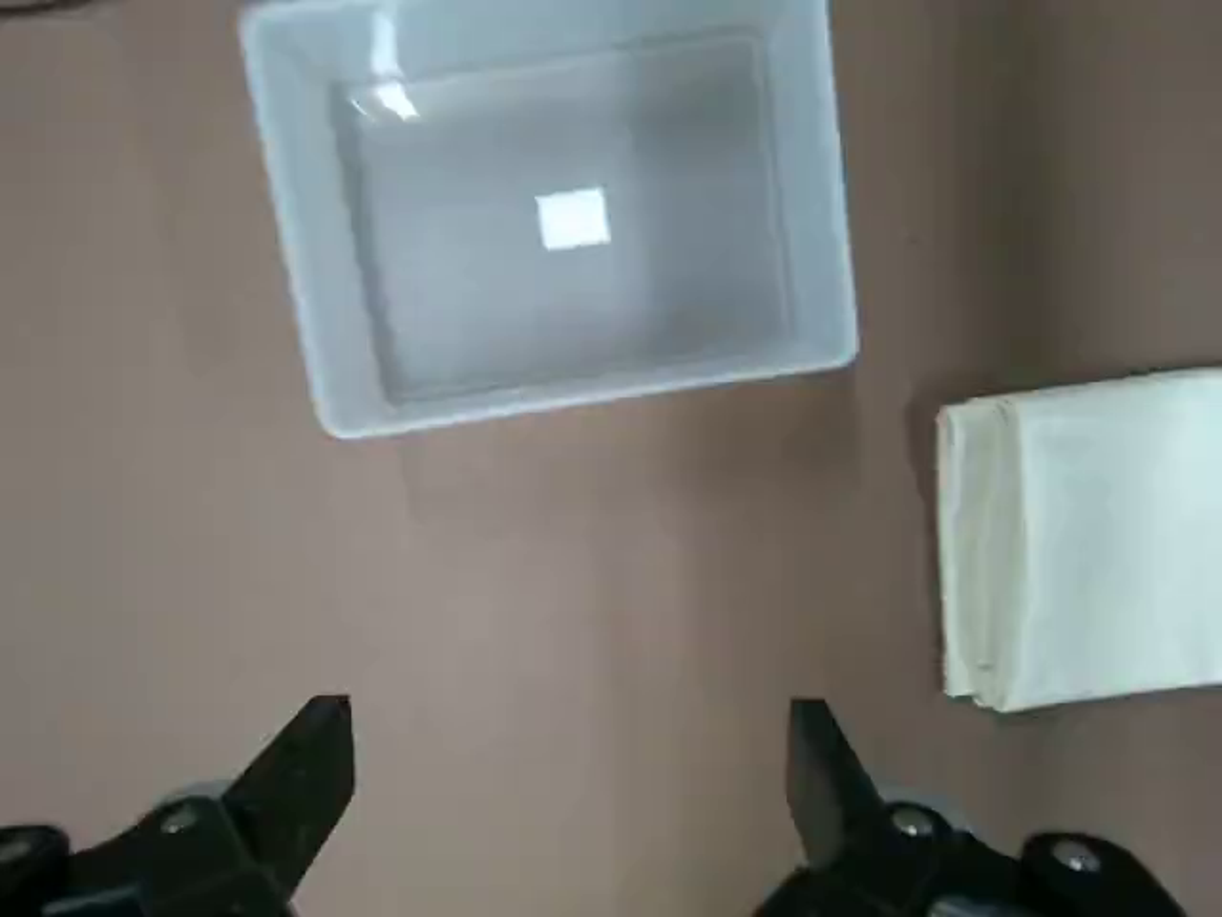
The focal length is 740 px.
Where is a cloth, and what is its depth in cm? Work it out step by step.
Pixel: (1079, 495)
Edges: (1079, 387), (1085, 698)
Span in the image = √((1085 − 1079)² + (698 − 387)²) = 311 px
Actual span ≈ 23.7 cm
Depth = focal length × actual span ÷ span in the image = 740 × 23.7 ÷ 311 = 56.4 cm
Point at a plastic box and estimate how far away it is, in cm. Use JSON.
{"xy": [548, 201], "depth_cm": 52.1}
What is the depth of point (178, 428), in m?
0.538
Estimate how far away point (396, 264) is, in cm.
52.6
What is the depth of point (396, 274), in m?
0.527
